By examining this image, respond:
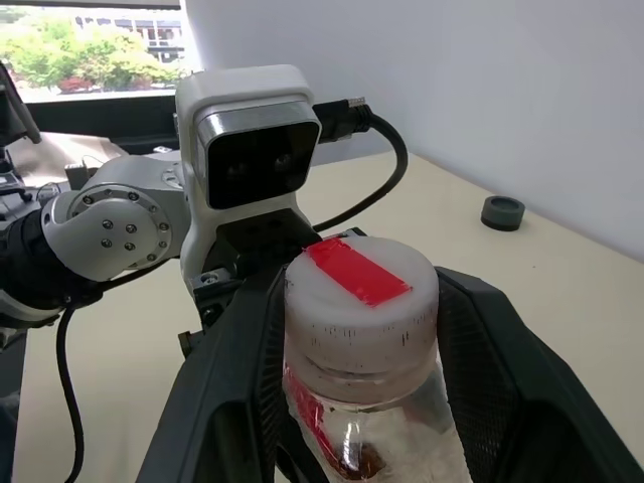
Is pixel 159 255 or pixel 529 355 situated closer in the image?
pixel 529 355

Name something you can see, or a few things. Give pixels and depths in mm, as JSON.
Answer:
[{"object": "white cap", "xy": [358, 293], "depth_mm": 88}]

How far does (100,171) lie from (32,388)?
26.6cm

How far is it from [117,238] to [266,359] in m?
0.196

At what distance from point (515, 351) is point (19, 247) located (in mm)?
261

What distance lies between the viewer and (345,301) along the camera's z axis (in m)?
0.087

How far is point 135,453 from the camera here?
12.47 inches

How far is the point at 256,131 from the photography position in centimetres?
12.8

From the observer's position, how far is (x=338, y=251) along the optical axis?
0.338ft

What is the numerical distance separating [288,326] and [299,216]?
0.094 metres

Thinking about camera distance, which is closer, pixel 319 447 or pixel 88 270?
pixel 319 447

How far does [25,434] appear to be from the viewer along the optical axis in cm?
33.2

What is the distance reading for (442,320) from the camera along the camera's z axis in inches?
3.46

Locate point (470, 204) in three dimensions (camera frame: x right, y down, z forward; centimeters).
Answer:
(26.9, -6.6, 69.1)

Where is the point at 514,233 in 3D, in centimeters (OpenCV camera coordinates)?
(30.9, -1.3, 61.4)

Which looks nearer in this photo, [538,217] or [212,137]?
[212,137]

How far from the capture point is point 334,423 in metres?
0.106

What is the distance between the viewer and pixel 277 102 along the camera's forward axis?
13.6cm
